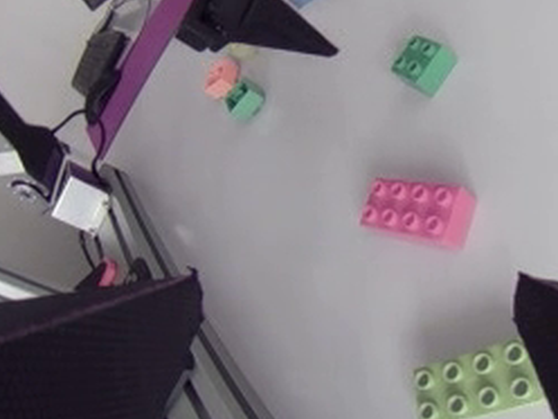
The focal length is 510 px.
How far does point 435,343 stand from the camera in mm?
255

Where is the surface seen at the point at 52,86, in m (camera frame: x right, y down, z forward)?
(-1.325, -0.661, 2.699)

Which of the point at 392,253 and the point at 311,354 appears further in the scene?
the point at 311,354

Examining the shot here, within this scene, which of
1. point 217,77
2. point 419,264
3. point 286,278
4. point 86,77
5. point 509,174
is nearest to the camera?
point 509,174

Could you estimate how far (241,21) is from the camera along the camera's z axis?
275 mm

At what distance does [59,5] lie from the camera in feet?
8.347

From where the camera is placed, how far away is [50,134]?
582mm

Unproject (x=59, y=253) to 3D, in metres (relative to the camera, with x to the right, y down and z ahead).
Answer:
(-1.278, 0.273, 2.784)

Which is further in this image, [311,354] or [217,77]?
[217,77]

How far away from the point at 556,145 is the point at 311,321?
0.187 metres

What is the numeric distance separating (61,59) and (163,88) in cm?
230.7

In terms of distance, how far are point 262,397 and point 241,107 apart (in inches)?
10.37

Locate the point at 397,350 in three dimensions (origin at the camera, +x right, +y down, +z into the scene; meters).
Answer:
(0.063, 0.079, 0.271)

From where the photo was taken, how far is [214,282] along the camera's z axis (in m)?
0.435

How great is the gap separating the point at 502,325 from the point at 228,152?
1.103ft

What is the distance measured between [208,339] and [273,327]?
6.1cm

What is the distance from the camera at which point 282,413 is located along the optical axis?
0.320m

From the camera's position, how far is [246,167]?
0.463m

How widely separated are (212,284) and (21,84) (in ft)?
8.880

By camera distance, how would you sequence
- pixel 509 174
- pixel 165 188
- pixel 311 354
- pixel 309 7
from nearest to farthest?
pixel 509 174 → pixel 311 354 → pixel 309 7 → pixel 165 188

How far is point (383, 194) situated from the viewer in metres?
0.294

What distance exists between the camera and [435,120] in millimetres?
310

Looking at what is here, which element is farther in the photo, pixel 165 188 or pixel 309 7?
pixel 165 188
